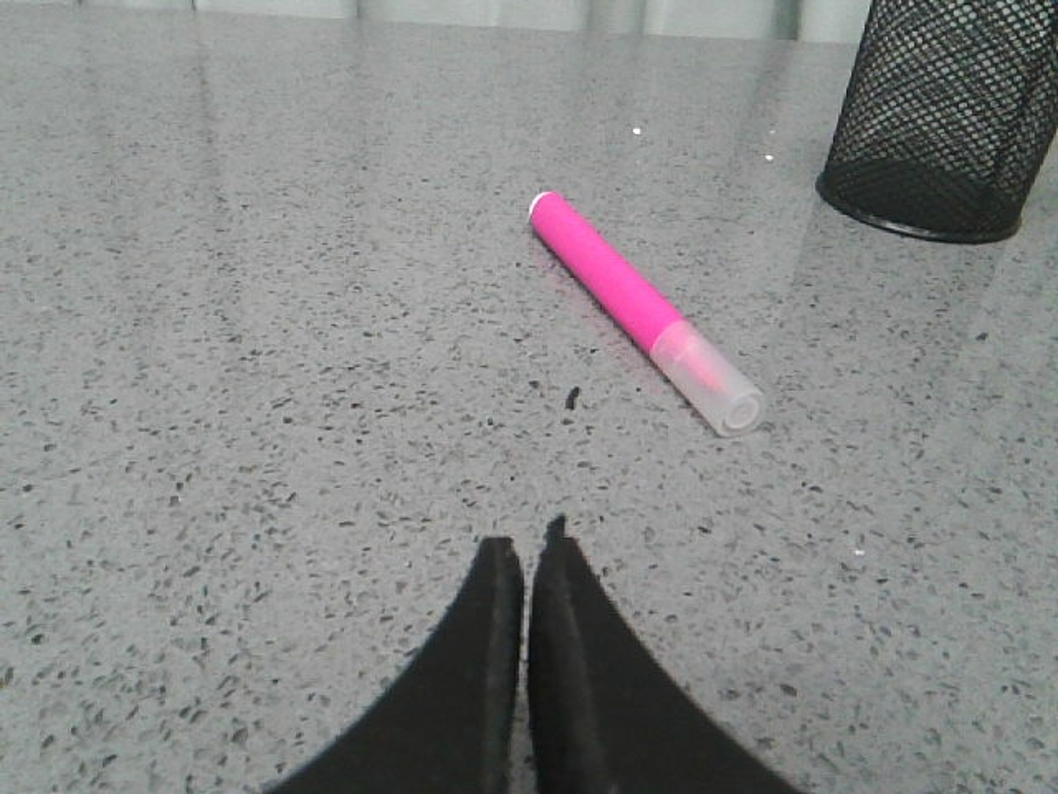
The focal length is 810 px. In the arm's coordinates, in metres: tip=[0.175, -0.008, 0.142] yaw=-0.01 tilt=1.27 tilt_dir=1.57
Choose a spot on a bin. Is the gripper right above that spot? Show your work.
Bin: at (946, 121)
Where the gripper would land: (523, 751)
Gap right in the picture: about 0.155 m
Gap up in the picture: about 0.226 m
Picture right, in the arm's axes = (cos(yaw), sin(yaw)) = (cos(-0.01), sin(-0.01)) = (1.000, -0.010)
Picture up, in the arm's axes = (-sin(yaw), cos(yaw)) = (0.010, 1.000)
Move = gap right * picture right + gap up * picture up = 0.155 * (1.000, -0.010) + 0.226 * (0.010, 1.000) = (0.157, 0.224) m
New position = tip + move = (0.175, -0.008) + (0.157, 0.224) = (0.332, 0.216) m
Distance to move = sqrt(0.157^2 + 0.224^2) = 0.274 m
Lined up (within 0.02 m)? 0.274 >= 0.02, so no
